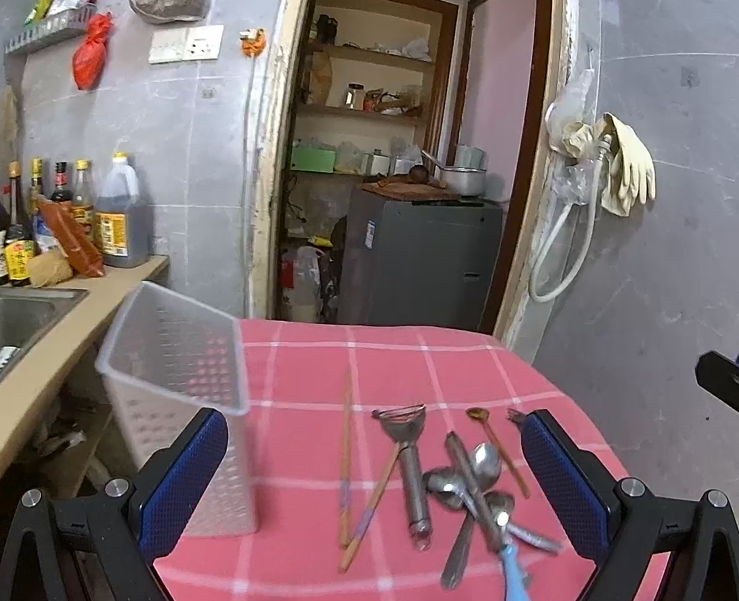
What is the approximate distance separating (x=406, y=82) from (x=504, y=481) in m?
2.190

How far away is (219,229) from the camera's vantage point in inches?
29.49

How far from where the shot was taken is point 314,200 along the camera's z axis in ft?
6.507

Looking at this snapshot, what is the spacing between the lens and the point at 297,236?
80.51 inches

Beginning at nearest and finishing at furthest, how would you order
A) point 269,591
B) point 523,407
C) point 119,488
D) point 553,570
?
point 119,488 → point 269,591 → point 553,570 → point 523,407

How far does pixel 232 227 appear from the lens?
75.5 cm

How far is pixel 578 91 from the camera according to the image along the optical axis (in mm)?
693

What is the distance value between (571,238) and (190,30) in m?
1.094

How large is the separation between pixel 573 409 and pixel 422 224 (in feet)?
2.998

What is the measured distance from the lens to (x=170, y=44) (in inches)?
21.24

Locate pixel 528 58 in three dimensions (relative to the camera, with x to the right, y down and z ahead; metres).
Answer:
(0.620, -0.960, 1.062)

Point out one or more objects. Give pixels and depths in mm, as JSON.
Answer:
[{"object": "basket", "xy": [178, 370], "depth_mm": 250}]

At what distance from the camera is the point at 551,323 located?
976 mm

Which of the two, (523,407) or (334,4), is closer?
(523,407)

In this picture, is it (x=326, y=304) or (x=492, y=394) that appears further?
(x=326, y=304)

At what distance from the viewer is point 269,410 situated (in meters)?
0.362

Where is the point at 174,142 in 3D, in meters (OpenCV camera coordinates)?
(-0.432, -0.352, 0.647)

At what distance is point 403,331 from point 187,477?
1.535ft
